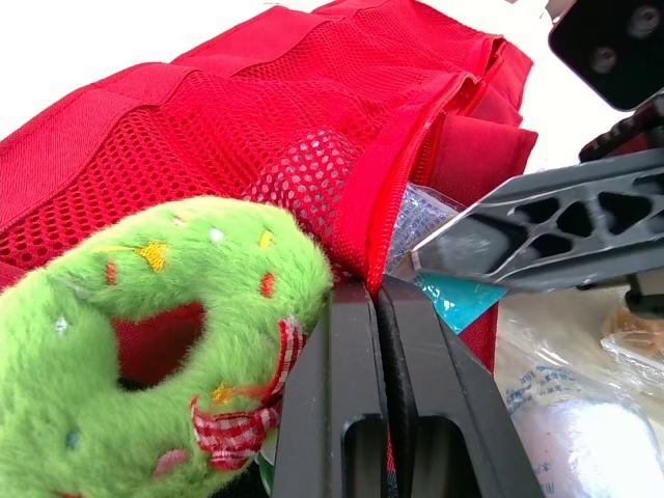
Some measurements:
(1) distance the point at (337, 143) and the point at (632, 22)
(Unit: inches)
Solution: My estimate is 3.8 in.
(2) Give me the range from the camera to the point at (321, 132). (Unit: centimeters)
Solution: About 12.4 cm from the camera.
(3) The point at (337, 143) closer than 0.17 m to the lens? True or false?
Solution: True.
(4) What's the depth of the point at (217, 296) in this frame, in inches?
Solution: Close to 3.2 in.
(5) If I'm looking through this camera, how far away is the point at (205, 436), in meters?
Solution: That's 0.073 m.
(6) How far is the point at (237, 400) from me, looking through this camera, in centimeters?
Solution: I'd say 7.5 cm.
